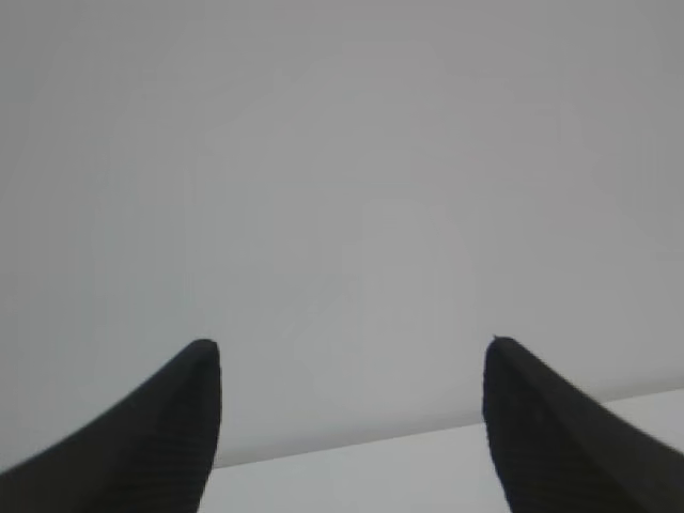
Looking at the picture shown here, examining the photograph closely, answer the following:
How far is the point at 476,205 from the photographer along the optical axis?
0.487 meters

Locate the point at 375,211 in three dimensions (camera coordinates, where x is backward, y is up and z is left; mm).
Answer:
(-478, 26, -31)

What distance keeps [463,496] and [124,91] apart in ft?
1.463

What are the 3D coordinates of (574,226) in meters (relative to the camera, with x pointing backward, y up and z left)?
(-0.505, 0.012, -0.222)

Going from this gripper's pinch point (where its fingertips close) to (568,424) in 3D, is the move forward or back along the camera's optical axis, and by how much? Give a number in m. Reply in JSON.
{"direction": "back", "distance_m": 0.039}

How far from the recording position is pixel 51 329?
1.597 feet

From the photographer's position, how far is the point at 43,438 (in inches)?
20.76

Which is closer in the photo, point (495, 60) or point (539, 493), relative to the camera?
point (539, 493)

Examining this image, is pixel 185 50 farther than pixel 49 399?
No

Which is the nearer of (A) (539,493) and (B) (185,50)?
(A) (539,493)

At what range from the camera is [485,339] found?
541 mm

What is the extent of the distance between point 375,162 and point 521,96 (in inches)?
5.38

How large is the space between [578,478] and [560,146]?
447 millimetres

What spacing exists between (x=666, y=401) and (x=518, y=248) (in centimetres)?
24.5

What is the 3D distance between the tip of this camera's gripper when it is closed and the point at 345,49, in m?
0.358

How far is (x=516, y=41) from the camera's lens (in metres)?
0.439

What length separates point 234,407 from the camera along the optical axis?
54.0 cm

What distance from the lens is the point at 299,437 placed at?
0.561 metres

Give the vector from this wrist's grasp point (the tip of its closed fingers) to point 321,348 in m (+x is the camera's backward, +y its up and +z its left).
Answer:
(-0.404, -0.078, 0.023)

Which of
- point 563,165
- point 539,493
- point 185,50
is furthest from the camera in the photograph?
point 563,165

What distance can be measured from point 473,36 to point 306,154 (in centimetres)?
16.9

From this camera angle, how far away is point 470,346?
0.543m

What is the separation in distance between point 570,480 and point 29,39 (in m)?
0.464

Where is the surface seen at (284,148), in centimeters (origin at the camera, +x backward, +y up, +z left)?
(-45.0, 7.8, 4.9)

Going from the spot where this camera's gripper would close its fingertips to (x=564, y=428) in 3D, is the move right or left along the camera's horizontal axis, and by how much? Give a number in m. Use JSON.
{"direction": "right", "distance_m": 0.032}

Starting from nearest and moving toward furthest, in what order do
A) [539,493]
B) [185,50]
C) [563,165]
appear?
[539,493]
[185,50]
[563,165]

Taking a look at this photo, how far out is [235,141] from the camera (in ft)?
1.457
